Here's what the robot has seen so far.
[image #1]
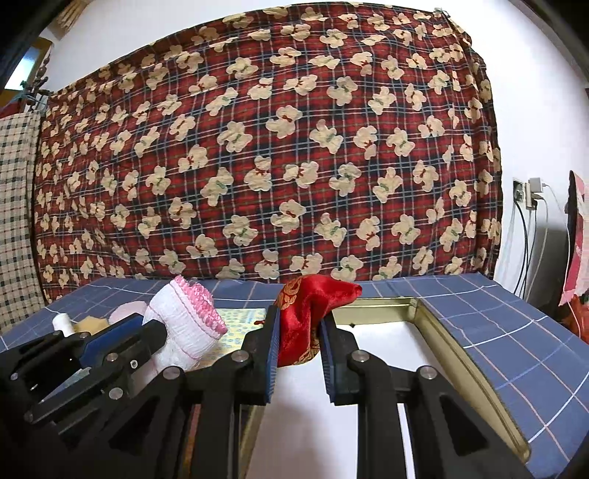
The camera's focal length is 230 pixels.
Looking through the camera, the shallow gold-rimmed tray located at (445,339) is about 20 centimeters away.
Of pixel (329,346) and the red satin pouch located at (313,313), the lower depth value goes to pixel (329,346).
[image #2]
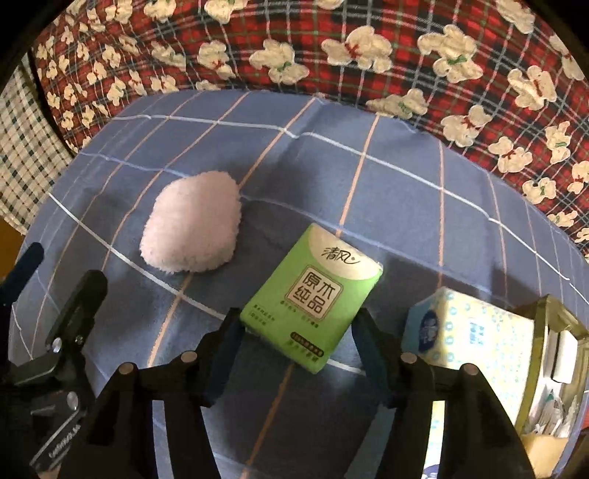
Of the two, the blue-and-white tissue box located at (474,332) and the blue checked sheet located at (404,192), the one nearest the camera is the blue-and-white tissue box.
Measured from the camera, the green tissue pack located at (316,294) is 11 centimeters away.
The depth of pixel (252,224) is 16 centimeters.
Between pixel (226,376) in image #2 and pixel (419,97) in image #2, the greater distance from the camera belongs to pixel (419,97) in image #2.
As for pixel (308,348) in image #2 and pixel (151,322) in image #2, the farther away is pixel (151,322) in image #2.
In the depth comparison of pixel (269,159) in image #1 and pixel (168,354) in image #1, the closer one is pixel (168,354) in image #1.
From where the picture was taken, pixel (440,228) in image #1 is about 49 centimeters away.
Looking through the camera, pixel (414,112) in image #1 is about 42 centimeters away.
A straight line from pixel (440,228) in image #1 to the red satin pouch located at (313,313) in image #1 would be 53 centimeters long.
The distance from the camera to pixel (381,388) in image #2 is 7 centimeters.
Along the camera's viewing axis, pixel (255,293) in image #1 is 46 centimeters out.
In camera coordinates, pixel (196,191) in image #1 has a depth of 45 centimeters.
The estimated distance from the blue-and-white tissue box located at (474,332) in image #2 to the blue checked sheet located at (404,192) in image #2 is 14 centimeters.
